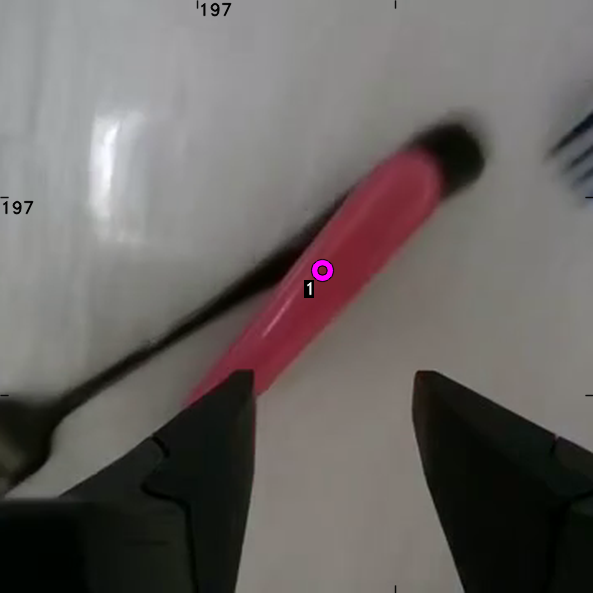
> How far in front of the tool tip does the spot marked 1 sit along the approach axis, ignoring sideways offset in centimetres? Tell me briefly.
7.0 cm along the approach axis.
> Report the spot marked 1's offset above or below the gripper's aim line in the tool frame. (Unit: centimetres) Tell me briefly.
Around 0.6 cm up, I think.
